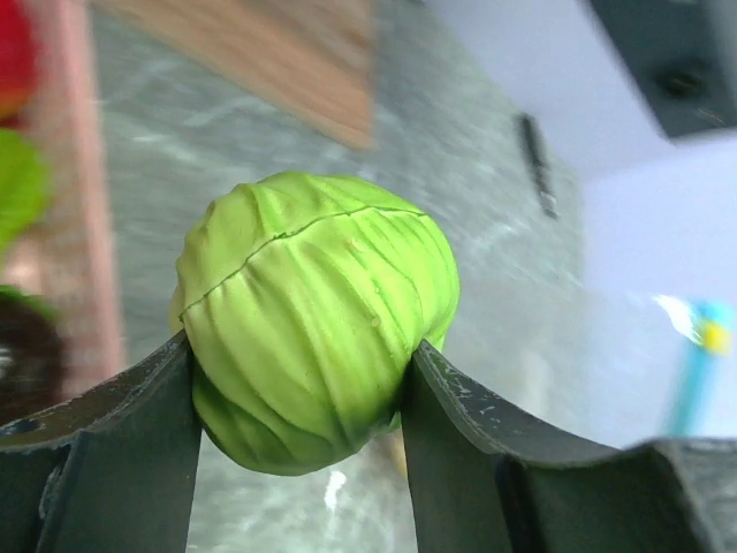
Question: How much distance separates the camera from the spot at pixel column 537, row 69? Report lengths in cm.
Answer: 74.4 cm

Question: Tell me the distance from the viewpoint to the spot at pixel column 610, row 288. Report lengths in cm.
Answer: 92.8 cm

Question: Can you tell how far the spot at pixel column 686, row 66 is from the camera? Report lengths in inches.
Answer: 10.2 in

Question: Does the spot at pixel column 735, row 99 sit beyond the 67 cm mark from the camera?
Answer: no

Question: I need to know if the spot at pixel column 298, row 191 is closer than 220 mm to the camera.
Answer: yes

